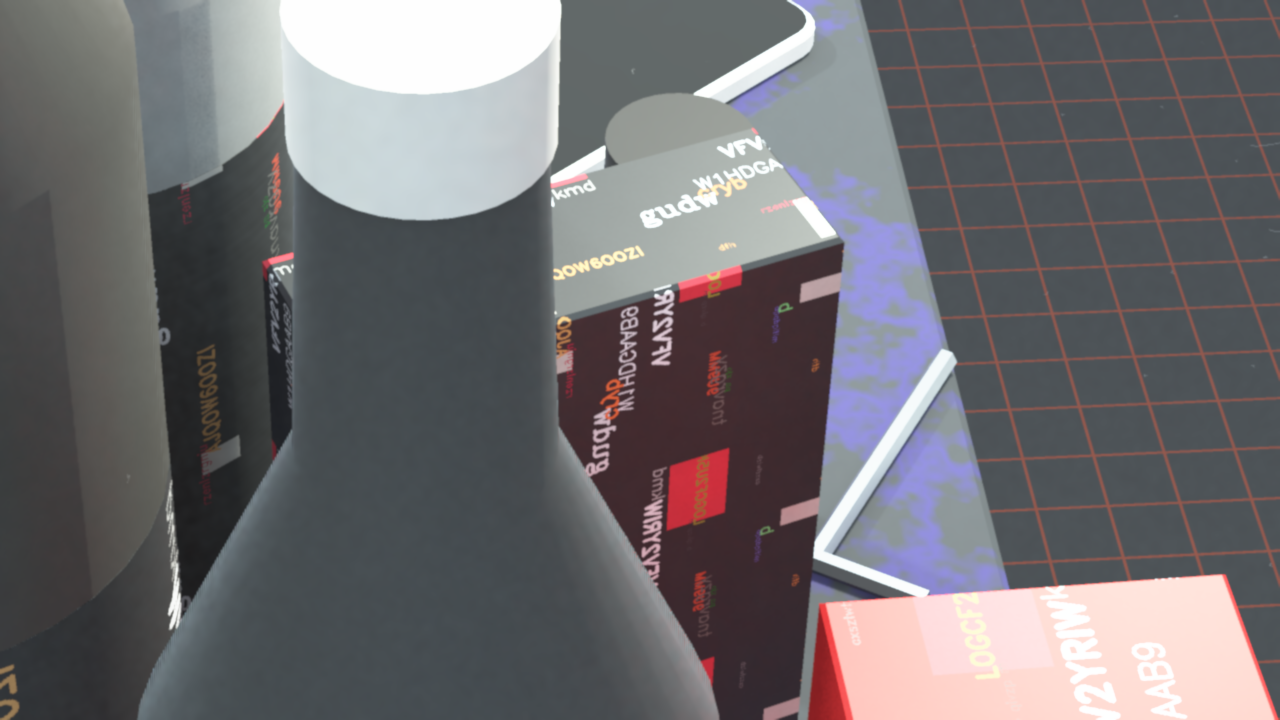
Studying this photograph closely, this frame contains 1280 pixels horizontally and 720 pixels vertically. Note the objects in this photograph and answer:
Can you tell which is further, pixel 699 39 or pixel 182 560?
pixel 699 39

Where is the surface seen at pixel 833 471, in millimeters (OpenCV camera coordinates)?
(43, 25, 743)

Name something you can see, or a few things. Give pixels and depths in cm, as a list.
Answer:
- hex key (868, 484): 73.4 cm

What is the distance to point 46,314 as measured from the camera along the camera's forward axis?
1.484 ft

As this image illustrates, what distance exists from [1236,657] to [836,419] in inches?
10.55

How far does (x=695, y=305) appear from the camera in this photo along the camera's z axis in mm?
549

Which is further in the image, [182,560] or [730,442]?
[182,560]

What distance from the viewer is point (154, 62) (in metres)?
0.55

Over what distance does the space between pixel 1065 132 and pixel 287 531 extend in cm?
170.8

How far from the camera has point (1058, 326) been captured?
1932 millimetres

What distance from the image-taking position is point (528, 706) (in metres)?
0.40

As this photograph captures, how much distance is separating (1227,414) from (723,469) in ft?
4.40

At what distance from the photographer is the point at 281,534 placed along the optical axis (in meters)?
0.40

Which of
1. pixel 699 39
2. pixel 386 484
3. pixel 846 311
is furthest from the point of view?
pixel 699 39

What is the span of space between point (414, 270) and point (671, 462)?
0.695 ft

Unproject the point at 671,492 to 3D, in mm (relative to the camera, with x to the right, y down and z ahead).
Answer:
(5, 23, 576)

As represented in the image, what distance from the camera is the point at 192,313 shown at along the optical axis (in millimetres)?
592

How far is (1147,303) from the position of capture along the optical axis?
1.95m
